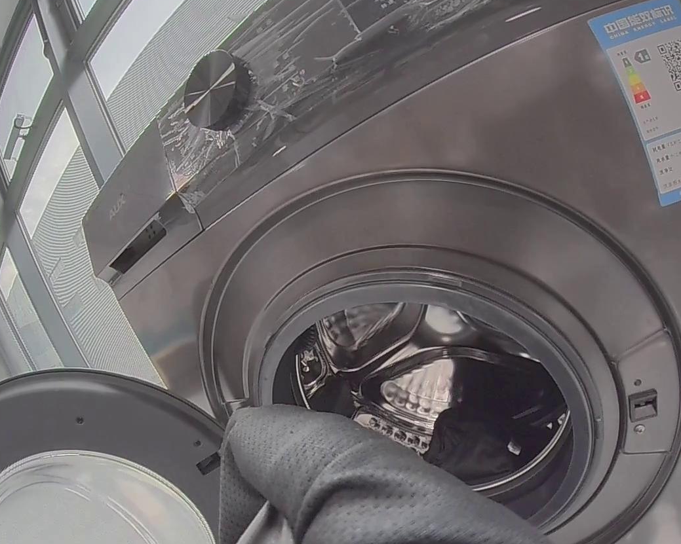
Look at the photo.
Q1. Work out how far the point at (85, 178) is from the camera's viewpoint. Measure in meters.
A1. The depth is 1.452 meters.

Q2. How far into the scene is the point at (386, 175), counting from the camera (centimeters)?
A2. 21.6 centimeters from the camera.

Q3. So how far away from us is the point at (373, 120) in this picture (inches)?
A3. I'd say 8.1 inches.

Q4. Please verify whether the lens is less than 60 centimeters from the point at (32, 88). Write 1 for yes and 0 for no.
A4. 0

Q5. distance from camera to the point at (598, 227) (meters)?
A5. I'd estimate 0.175 meters.

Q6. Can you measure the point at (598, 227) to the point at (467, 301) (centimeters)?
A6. roughly 9.3 centimeters

